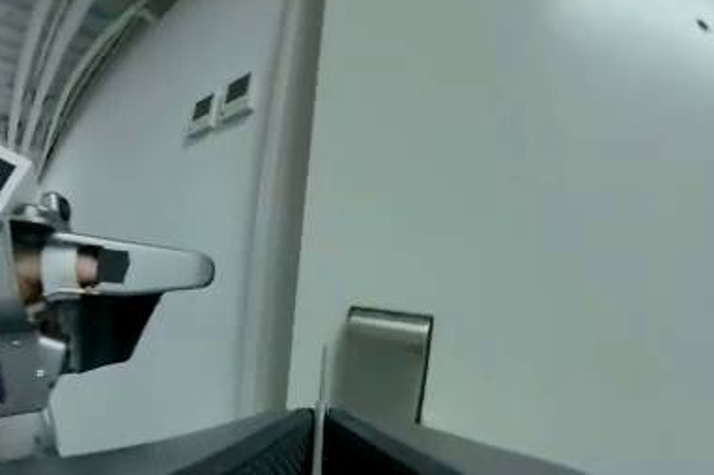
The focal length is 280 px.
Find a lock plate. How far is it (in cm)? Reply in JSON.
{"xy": [389, 358], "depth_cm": 21.5}
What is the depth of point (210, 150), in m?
0.476
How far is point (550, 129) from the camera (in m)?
0.171
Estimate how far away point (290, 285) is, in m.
0.340
